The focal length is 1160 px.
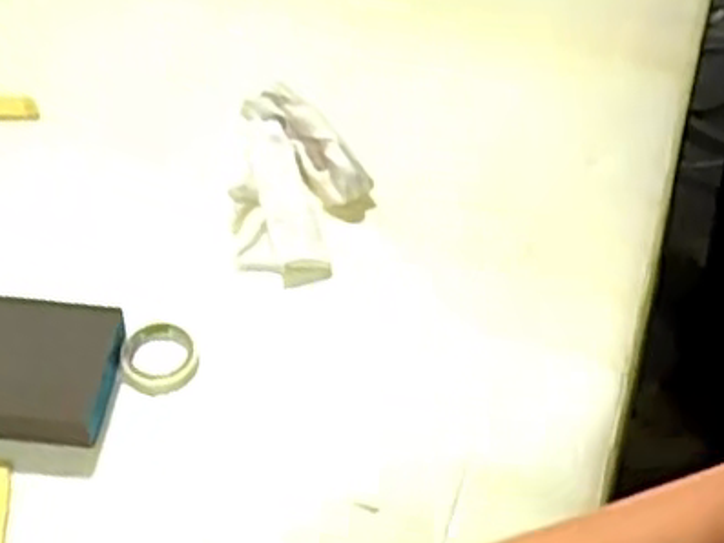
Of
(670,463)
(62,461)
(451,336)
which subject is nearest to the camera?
(62,461)

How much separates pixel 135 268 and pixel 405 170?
0.556ft

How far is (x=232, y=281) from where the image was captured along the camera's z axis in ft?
2.063

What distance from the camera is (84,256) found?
2.133 feet

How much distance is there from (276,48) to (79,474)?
34.0 centimetres

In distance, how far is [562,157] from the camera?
27.30 inches

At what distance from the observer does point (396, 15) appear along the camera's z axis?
2.546ft

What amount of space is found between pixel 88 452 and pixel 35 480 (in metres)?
0.027

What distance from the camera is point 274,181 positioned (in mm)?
665

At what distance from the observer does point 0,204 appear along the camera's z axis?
26.22 inches

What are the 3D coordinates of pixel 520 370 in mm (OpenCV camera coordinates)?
(82, 52, 598)

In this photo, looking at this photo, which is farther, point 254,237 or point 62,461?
point 254,237

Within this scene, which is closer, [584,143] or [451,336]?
[451,336]

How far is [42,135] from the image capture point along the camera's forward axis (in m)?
0.693

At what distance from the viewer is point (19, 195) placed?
669 millimetres

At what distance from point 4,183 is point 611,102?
36.7cm

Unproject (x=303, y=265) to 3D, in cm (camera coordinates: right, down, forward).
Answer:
(-3.2, -0.3, 63.4)

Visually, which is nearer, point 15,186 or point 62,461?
point 62,461

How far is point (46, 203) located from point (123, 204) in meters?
0.045

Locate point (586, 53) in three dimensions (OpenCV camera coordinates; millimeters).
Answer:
(145, -140, 744)

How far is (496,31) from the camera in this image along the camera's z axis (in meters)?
0.823

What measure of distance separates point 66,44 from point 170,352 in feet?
0.891

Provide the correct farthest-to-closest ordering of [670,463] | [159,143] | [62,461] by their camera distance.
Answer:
[670,463]
[159,143]
[62,461]
